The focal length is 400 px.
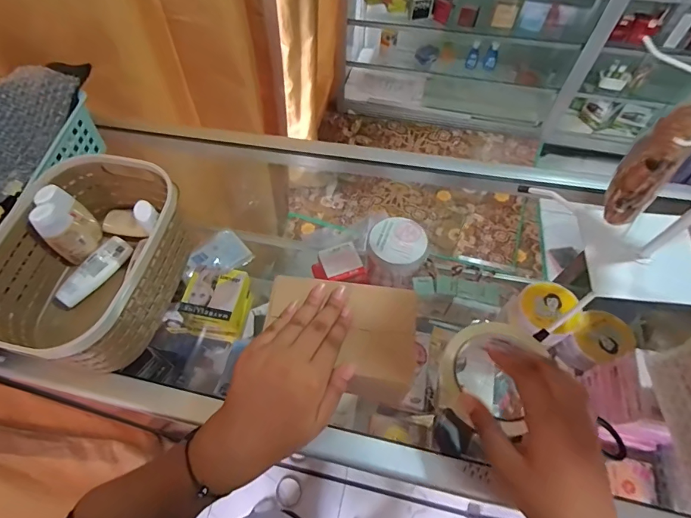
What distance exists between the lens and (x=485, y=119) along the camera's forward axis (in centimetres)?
187.3

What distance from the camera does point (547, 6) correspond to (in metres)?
1.558

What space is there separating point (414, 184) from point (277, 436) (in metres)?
1.602

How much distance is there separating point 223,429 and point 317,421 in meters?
0.072

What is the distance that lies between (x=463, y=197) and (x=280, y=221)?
0.846 meters

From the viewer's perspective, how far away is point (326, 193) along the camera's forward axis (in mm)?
1780

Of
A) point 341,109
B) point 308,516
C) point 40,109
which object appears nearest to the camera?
point 40,109

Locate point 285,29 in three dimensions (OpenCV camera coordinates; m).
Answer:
(-0.178, -0.665, 1.150)

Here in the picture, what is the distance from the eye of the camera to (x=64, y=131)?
0.460 meters

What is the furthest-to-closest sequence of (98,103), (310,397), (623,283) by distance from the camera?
(98,103)
(623,283)
(310,397)

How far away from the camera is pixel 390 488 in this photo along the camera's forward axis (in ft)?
3.945

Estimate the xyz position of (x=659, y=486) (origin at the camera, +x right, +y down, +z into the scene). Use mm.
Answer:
(369, 270, 513)

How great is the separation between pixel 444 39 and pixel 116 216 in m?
1.612

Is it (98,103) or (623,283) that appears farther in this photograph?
(98,103)

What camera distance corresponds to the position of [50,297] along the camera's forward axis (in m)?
0.432

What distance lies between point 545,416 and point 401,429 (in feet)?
0.979

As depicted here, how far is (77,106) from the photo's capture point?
1.572 ft

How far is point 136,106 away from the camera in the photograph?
0.730 metres

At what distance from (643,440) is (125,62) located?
95.5cm

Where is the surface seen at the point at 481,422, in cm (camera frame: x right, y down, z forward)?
(10.3, 12.6, 32.0)

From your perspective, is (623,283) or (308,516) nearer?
(623,283)

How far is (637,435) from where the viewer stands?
1.775ft

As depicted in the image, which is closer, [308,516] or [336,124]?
[308,516]
